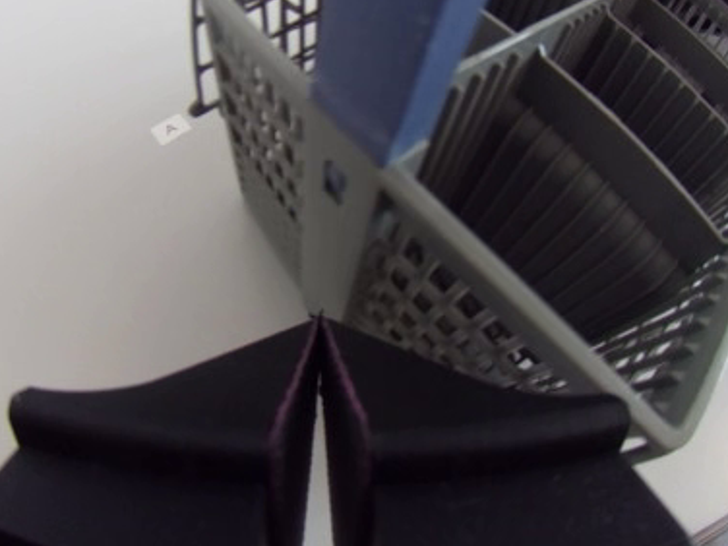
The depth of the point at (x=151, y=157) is 192 mm.
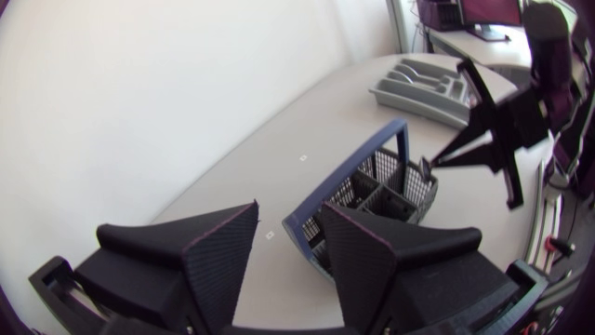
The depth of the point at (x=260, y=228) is 466 mm.
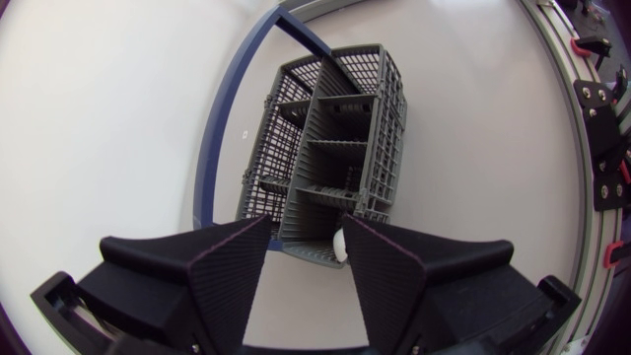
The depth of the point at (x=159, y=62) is 547 mm.
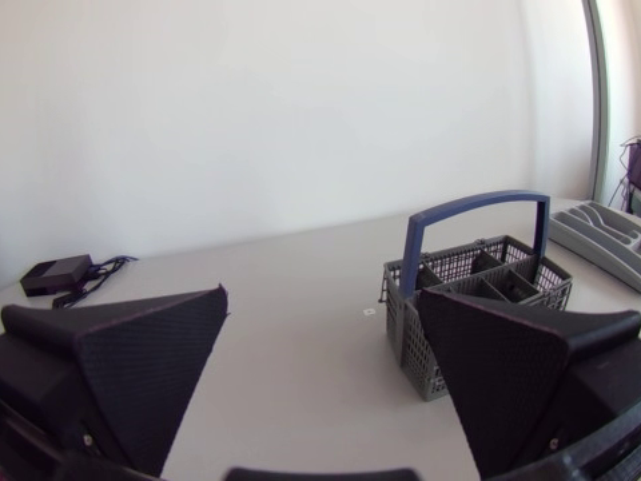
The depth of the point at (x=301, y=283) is 585 mm.
